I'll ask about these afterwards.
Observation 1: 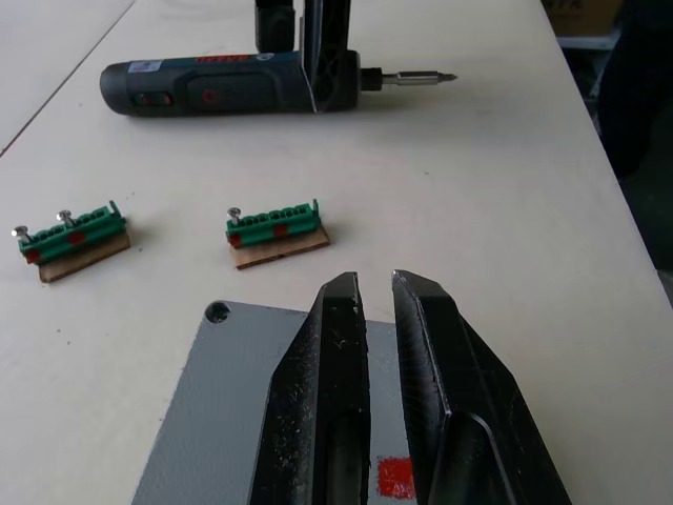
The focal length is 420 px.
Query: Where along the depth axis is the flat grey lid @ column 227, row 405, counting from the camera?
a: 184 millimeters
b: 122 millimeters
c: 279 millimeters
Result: b
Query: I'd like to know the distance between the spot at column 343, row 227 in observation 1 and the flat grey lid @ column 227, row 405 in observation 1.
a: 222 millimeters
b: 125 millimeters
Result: b
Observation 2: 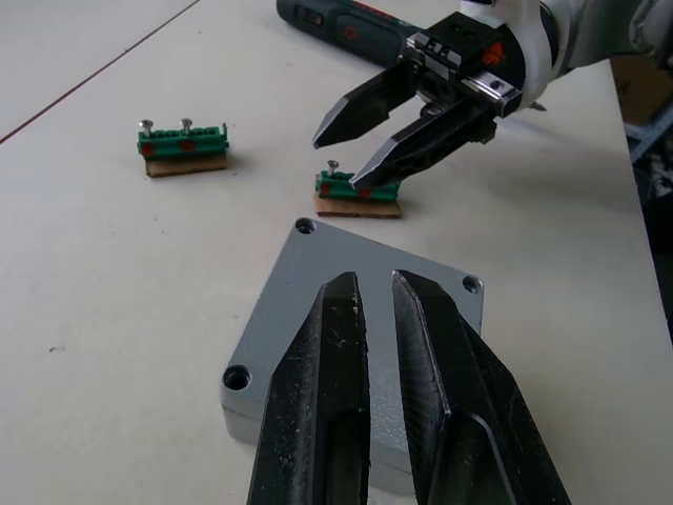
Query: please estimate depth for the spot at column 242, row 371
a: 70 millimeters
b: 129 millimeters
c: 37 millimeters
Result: b
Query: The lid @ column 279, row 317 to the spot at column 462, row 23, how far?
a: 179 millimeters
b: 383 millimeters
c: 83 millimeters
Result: a
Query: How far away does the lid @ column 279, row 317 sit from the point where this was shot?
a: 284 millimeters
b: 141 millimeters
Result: b
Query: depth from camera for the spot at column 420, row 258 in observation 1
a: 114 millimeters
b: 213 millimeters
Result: b
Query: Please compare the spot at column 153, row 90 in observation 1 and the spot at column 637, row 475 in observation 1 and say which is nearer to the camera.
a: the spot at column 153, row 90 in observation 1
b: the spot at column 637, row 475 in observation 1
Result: b
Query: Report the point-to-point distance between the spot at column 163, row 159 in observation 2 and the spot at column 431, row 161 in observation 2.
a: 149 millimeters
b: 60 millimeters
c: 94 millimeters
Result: a
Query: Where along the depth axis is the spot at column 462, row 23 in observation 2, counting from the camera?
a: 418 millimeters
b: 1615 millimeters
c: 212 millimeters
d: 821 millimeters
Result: c
